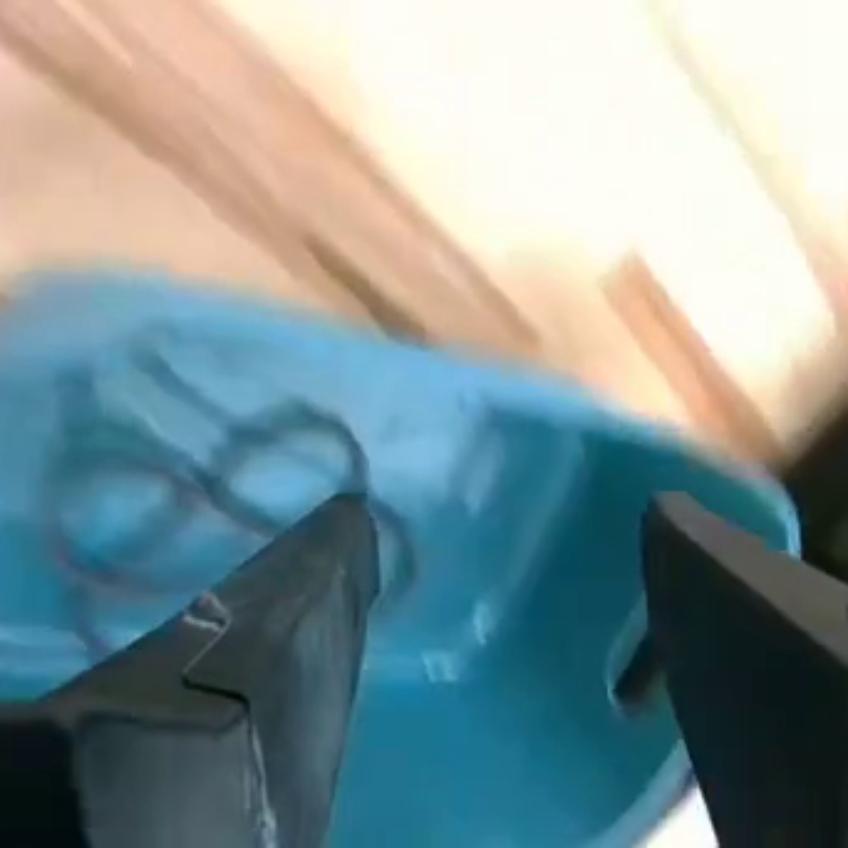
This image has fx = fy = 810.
1. What's the approach distance from the fingertips to the blue basket located at x=502, y=757? A rough figure will do.
0.05m in the pointing direction.
2. In the end effector's frame, what's the up/down move from the current aim to the blue basket located at x=502, y=757? A rough figure will do.
I'd say 0.09m down.
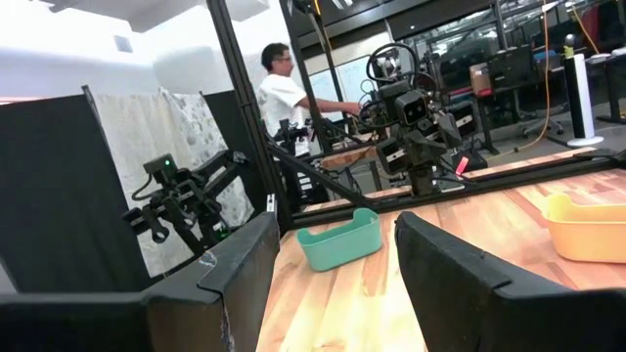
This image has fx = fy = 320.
3. What's the approach distance from the fingertips to the yellow tub located at x=588, y=226? A rough figure will do.
0.23m in the pointing direction.
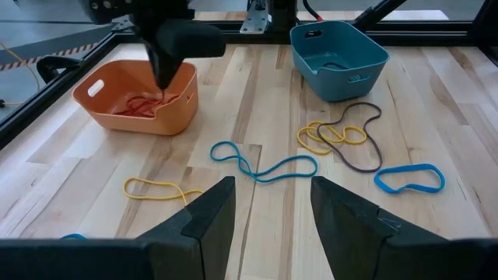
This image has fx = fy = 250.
4. What's the approach distance from the fingertips to the blue basket located at x=341, y=59? A rough figure will do.
0.37m in the pointing direction.
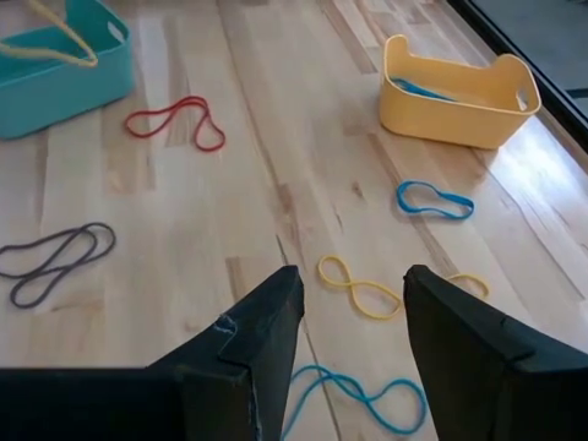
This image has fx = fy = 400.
5. What's the approach distance from the fingertips to the teal basket located at x=14, y=93? A rough figure will do.
0.24m in the pointing direction.
